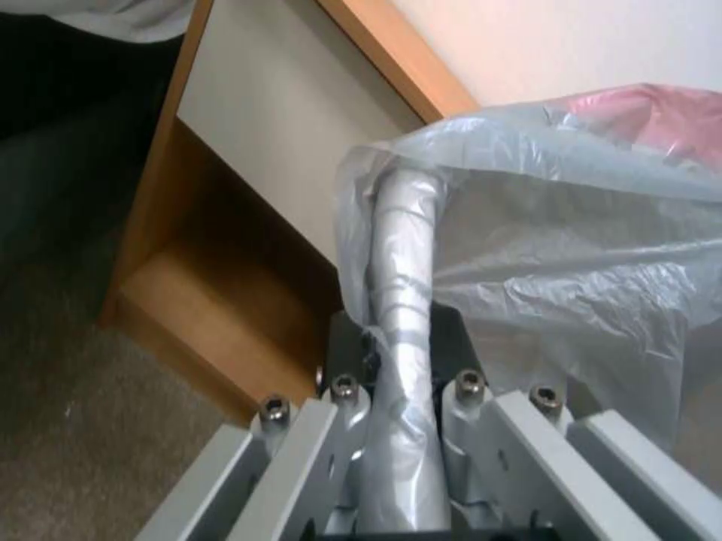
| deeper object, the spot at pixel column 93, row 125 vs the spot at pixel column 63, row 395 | The spot at pixel column 93, row 125 |
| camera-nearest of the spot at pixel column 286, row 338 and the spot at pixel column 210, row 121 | The spot at pixel column 210, row 121 |
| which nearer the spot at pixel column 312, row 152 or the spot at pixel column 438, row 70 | The spot at pixel column 312, row 152 |
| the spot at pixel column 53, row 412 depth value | 42.0 centimeters |
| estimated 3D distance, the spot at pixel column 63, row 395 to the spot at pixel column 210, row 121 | 31.1 centimeters |
